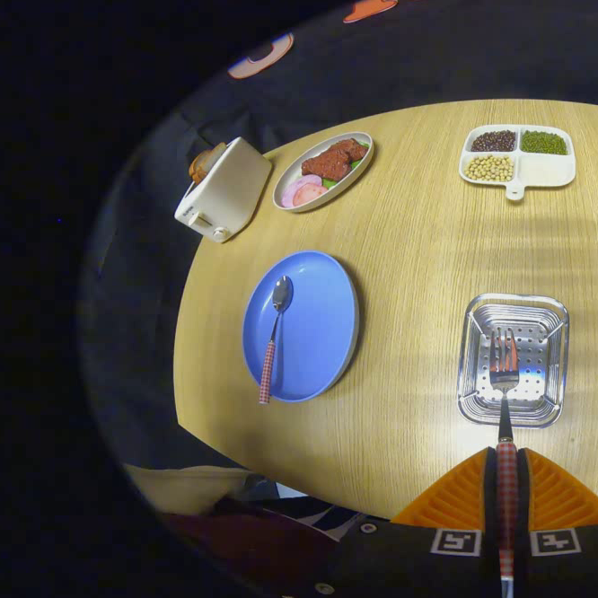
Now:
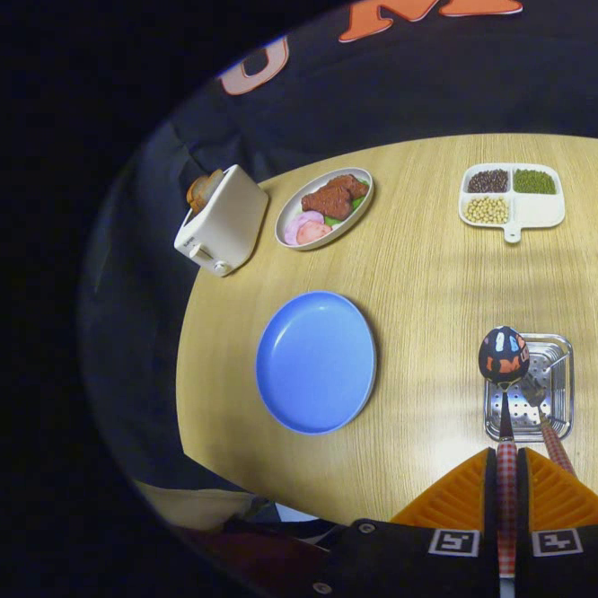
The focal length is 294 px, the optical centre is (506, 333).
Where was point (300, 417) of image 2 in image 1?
[280, 382]
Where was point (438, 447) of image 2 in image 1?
[419, 421]
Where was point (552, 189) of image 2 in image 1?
[563, 150]
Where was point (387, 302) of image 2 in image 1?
[376, 261]
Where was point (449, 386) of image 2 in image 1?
[434, 354]
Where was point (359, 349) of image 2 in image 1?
[341, 309]
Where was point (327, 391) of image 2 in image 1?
[308, 357]
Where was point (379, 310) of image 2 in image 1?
[367, 270]
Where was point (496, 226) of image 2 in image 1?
[498, 184]
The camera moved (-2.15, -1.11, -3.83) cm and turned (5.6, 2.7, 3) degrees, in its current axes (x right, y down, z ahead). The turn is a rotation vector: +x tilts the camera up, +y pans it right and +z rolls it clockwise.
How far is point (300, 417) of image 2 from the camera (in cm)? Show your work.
Match in image 1: (280, 382)
Lens distortion: too large to triangulate
Depth by eye ~ 30.7 cm
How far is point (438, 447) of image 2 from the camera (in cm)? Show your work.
Match in image 1: (419, 421)
Lens distortion: too large to triangulate
Depth by eye ~ 31.0 cm
